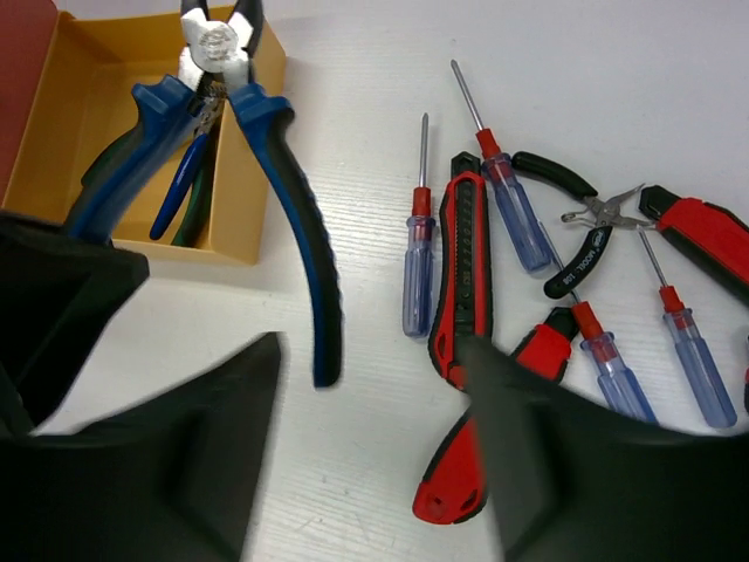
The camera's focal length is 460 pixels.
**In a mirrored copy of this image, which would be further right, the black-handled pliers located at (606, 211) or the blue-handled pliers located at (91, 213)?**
the blue-handled pliers

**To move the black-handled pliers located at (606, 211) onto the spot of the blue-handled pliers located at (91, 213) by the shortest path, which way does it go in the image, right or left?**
left

